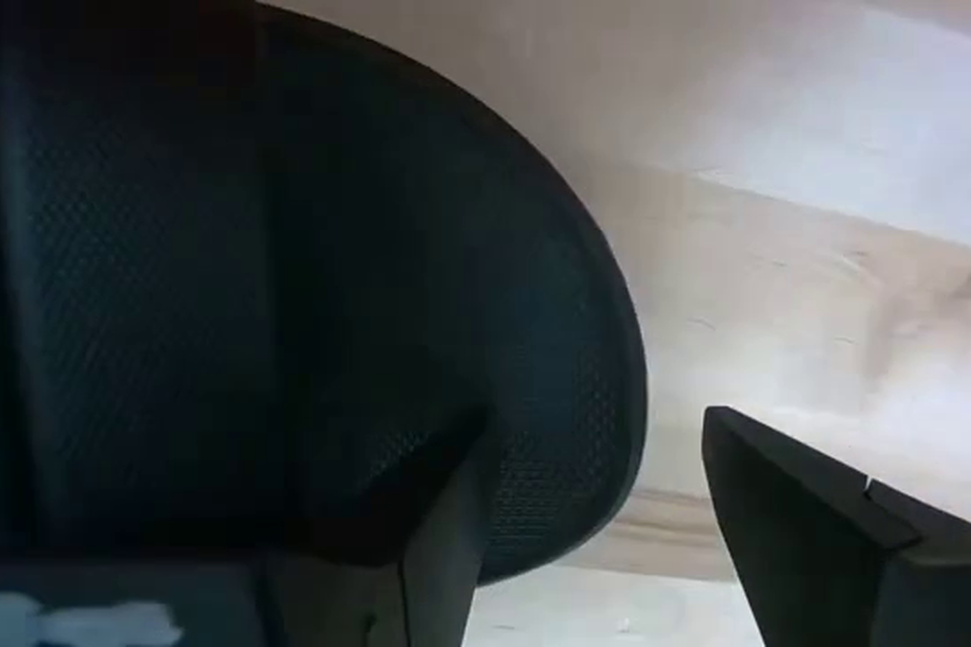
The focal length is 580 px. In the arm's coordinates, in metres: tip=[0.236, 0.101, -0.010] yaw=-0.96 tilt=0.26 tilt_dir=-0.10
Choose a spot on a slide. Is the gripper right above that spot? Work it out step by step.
Slide: at (238, 270)
Going straight down, the gripper lands at: (602, 427)
Offset right in the picture ≈ -0.059 m
Offset up in the picture ≈ 0.030 m
Picture right, in the arm's axes = (cos(yaw), sin(yaw)) = (cos(-0.96), sin(-0.96)) = (0.574, -0.819)
Picture up, in the arm's axes = (-sin(yaw), cos(yaw)) = (0.819, 0.574)
Move = offset right × picture right + offset up × picture up = -0.059 × (0.574, -0.819) + 0.030 × (0.819, 0.574) = (-0.009, 0.066) m
Goal = tip + move = (0.236, 0.101) + (-0.009, 0.066) = (0.227, 0.167) m
Distance to move = √((-0.009)² + 0.066²) = 0.067 m
Lined up (within 0.02 m)? 0.067 ≥ 0.02, so no
